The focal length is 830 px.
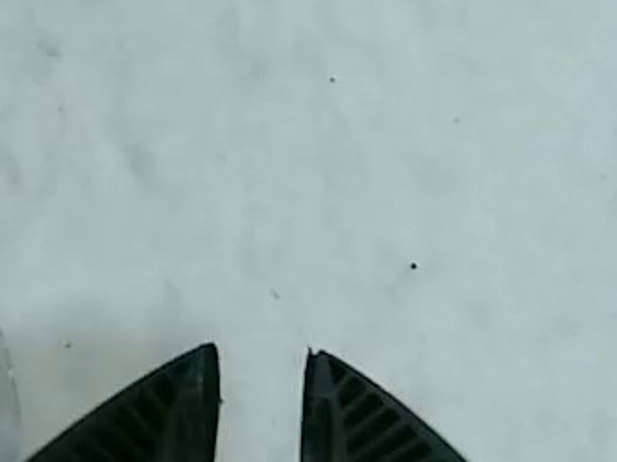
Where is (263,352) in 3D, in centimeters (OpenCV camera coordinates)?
(-0.8, 2.2, 15.2)

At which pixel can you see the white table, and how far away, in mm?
(503, 69), 175 mm

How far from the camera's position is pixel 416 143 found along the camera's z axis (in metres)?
0.168

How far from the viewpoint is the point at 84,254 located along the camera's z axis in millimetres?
152

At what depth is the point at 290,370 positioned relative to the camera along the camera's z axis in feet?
0.499

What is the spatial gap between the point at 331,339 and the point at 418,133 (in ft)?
0.148

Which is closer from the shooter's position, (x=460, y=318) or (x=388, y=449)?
(x=388, y=449)

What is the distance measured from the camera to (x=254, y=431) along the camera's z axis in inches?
5.83

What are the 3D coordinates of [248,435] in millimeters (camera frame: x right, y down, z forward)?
(-11, 37, 148)

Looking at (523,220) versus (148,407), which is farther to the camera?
(523,220)

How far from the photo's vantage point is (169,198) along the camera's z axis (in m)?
0.157

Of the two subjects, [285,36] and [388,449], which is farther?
[285,36]

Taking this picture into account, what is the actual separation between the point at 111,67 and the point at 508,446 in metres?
0.104

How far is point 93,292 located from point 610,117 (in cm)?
11.0

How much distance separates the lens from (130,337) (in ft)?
0.489

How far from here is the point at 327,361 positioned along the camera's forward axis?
133mm

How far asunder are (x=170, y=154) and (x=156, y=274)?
0.077ft

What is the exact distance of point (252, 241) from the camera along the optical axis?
0.516ft
